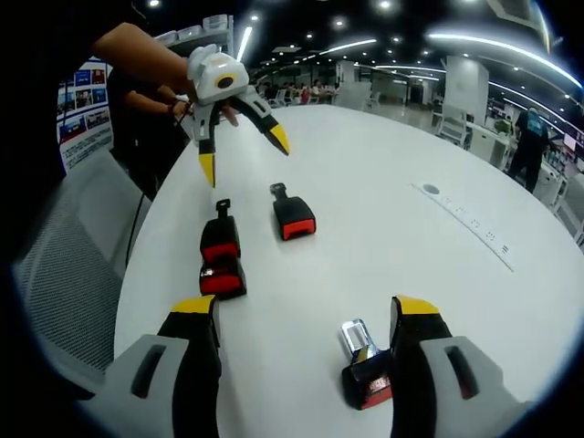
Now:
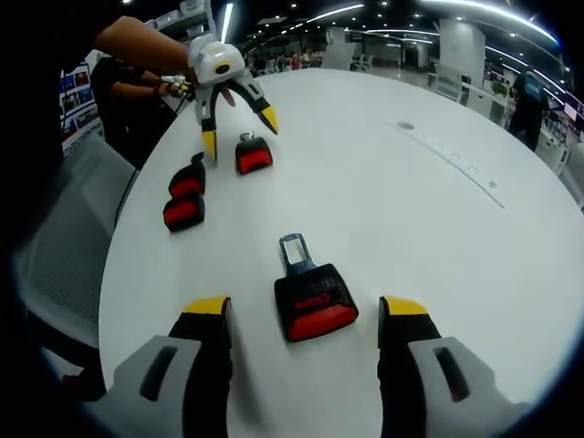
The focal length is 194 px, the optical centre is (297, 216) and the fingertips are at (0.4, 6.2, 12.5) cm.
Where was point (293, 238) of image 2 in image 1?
[352, 324]
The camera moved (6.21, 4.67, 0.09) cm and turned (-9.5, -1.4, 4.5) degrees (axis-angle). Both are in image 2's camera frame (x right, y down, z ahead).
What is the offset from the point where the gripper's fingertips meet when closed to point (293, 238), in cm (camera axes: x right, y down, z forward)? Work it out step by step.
Same point in image 1: (352, 324)
Lens distortion: too large to triangulate
Estimated depth ~ 17.6 cm
Right of the camera = (x - centre x) * depth / focal length = (293 - 297) * 17.6 / 194 = -0.4 cm
Down from the camera = (y - centre y) * depth / focal length = (238 - 216) * 17.6 / 194 = 2.0 cm
Offset = (right, down, depth) - fingertips = (-0.4, 2.0, 17.6) - (0.4, 6.2, 12.5) = (-0.8, -4.2, 5.1) cm
Is that point where the fingertips would close? no
